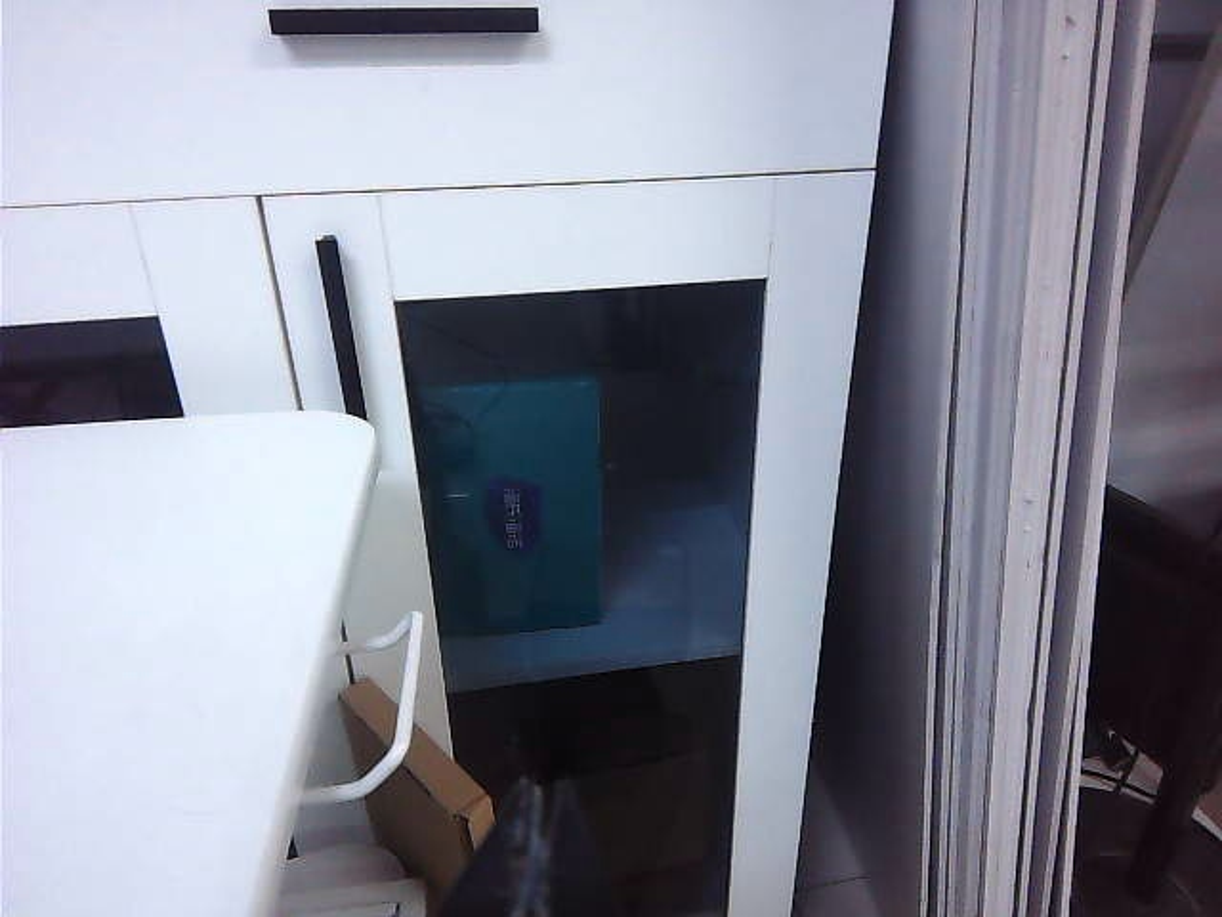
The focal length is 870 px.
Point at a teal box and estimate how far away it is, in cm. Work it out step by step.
Pixel: (510, 457)
Edges: (427, 511), (600, 501)
Apparent size = sqrt((600 - 427)**2 + (511 - 501)**2) = 173 px
True size ~ 13.4 cm
Depth = focal length * true size / apparent size = 870 * 13.4 / 173 = 67.4 cm
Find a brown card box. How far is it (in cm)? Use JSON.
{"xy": [430, 812], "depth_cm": 55.1}
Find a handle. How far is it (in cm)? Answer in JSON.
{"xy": [329, 249], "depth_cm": 54.0}
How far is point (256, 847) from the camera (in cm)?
24.4
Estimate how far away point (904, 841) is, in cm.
76.9
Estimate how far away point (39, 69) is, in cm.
48.2
